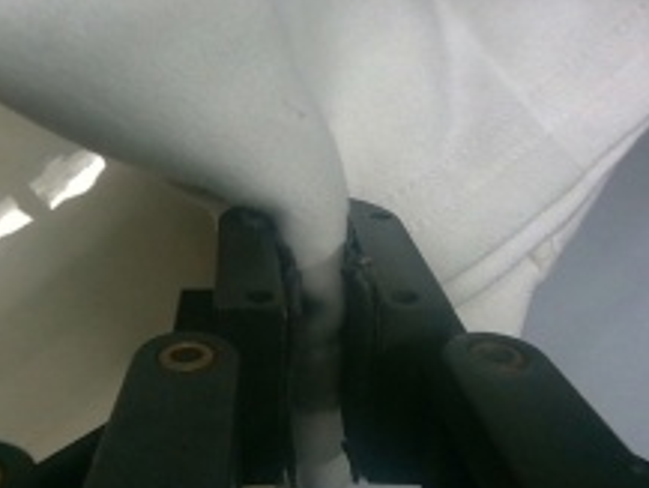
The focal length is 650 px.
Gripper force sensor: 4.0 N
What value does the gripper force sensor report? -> 4.0 N
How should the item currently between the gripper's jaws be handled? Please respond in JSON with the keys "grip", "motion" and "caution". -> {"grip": "firm but gentle", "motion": "lift slowly and smoothly", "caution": "avoid snagging or tearing the fabric"}
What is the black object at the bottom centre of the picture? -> A robotic gripper.
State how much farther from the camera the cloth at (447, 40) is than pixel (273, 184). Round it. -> 0.02 meters
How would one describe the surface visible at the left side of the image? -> A glossy, beige surface with bright reflections.
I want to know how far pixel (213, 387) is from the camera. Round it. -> 0.06 meters
